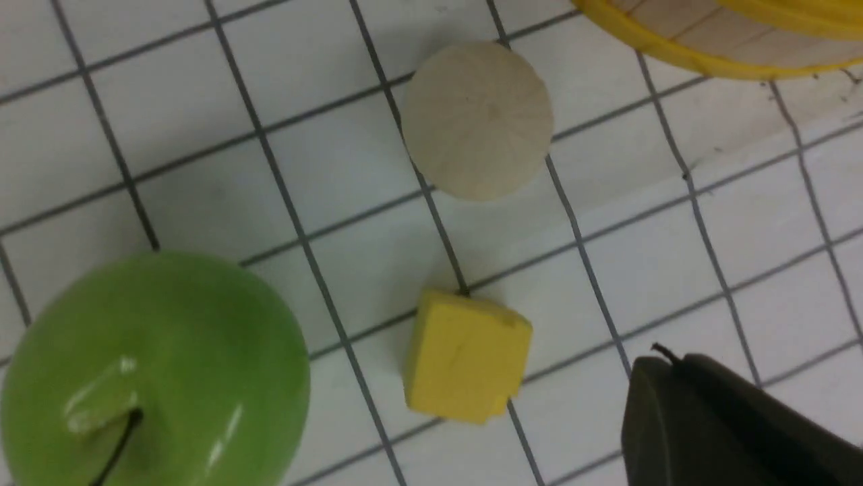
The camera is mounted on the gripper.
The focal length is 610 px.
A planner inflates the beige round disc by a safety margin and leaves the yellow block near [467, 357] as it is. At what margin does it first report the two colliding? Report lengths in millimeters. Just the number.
33
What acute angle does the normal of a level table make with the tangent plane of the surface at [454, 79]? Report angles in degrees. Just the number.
73
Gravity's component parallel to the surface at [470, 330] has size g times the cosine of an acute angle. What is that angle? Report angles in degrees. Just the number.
87
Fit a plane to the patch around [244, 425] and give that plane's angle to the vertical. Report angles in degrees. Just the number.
60
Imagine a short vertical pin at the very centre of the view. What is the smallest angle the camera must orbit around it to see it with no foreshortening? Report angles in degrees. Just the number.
83
